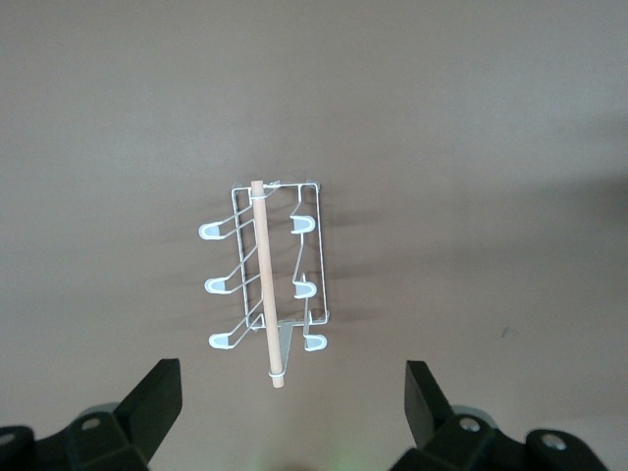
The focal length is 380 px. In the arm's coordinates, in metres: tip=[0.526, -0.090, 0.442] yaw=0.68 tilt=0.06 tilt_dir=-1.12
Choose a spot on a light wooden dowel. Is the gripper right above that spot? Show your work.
Light wooden dowel: pixel (256, 185)
Going straight down, the gripper lands at: (314, 237)
Error right in the image: about -0.058 m
Error up in the image: about 0.084 m
Image right, in the arm's axes = (cos(yaw), sin(yaw)) = (cos(0.68), sin(0.68)) = (0.778, 0.629)
Image up, in the arm's axes = (-sin(yaw), cos(yaw)) = (-0.629, 0.778)
Move = error right * image right + error up * image up = -0.058 * (0.778, 0.629) + 0.084 * (-0.629, 0.778) = (-0.098, 0.029) m
Target = tip + move = (0.526, -0.090) + (-0.098, 0.029) = (0.428, -0.061) m
Length of the move = sqrt((-0.098)^2 + 0.029^2) = 0.102 m
Lined up (within 0.02 m)? 0.102 >= 0.02, so no
